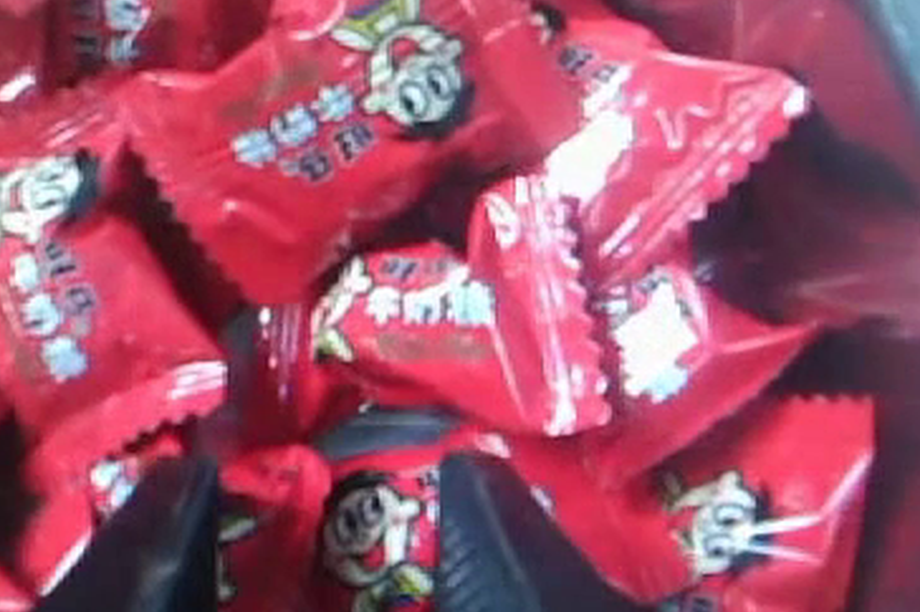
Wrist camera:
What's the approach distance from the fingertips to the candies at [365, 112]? 19 millimeters
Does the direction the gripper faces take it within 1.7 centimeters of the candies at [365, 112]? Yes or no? No
